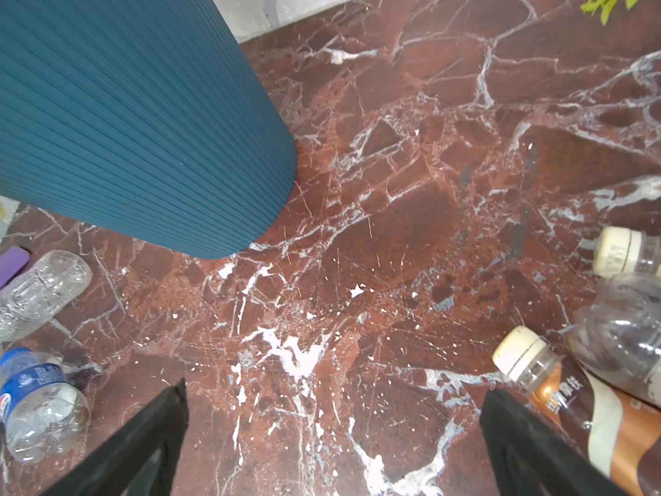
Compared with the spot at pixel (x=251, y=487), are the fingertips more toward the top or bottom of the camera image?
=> top
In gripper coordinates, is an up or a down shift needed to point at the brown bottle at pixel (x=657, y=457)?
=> down
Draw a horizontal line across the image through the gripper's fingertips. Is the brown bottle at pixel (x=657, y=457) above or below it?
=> below
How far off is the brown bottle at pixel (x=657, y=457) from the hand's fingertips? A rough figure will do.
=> 17 centimeters
